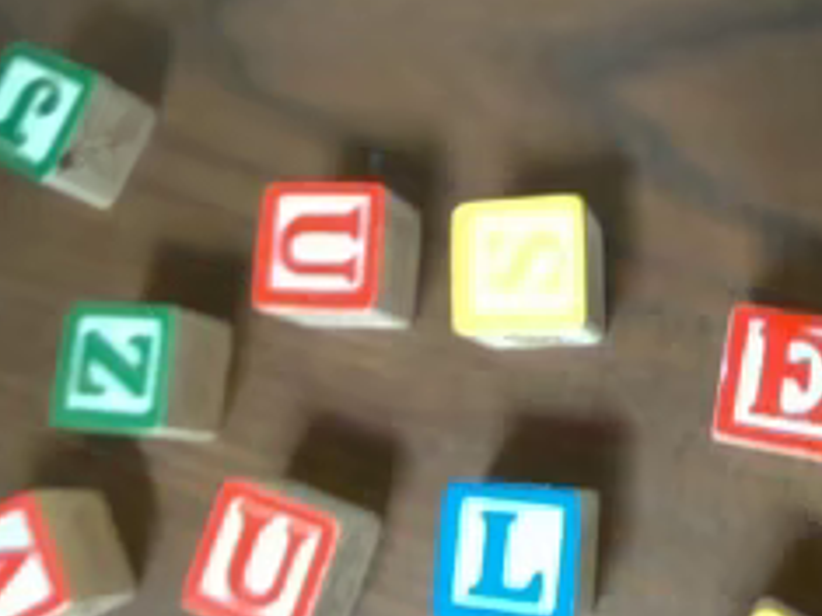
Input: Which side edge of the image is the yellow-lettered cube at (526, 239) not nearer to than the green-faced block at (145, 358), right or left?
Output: Left
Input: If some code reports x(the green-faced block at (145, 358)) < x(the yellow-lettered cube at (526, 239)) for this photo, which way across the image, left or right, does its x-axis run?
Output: Right
